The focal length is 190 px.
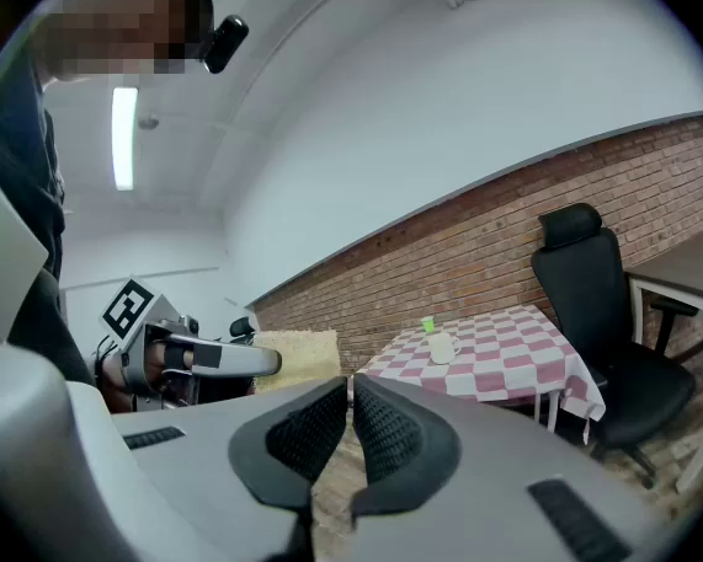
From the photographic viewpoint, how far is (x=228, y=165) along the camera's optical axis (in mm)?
2157

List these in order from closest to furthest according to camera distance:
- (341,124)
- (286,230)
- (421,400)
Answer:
(421,400)
(341,124)
(286,230)

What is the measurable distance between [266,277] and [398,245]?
160.7cm

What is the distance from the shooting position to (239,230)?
8.209ft

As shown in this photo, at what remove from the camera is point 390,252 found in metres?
1.284

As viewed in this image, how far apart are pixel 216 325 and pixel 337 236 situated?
2440 millimetres

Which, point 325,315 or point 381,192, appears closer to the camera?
point 381,192

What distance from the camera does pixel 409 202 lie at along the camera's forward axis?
1.014m

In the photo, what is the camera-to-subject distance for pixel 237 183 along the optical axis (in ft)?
8.059

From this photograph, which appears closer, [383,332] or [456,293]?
[456,293]

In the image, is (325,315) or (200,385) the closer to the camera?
(200,385)

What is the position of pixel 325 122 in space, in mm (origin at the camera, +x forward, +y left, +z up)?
(1292, 211, 1348)

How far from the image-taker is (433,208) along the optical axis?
1.066 meters

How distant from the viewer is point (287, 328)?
7.358 feet

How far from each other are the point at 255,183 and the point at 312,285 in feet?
5.149

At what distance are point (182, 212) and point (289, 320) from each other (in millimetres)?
2750

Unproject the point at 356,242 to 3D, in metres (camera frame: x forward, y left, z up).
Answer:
(1.317, -0.036, 0.274)

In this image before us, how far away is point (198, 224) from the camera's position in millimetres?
2605

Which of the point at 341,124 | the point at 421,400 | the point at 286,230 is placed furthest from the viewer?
the point at 286,230

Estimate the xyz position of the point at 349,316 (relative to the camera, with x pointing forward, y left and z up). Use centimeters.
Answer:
(159.0, 2.1, -31.1)

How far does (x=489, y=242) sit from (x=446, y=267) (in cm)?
28.8

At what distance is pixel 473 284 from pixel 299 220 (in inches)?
57.29

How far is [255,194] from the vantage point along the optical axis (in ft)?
6.876
